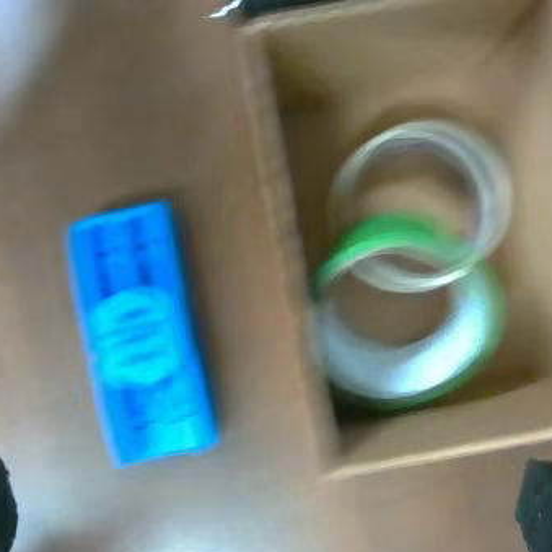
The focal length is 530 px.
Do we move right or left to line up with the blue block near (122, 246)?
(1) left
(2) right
(1) left
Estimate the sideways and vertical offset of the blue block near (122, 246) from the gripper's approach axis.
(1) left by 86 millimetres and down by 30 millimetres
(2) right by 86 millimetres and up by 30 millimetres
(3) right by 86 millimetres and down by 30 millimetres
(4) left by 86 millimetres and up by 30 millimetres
(1) left by 86 millimetres and down by 30 millimetres
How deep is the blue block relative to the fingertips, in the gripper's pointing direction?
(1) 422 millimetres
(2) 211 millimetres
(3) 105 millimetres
(2) 211 millimetres
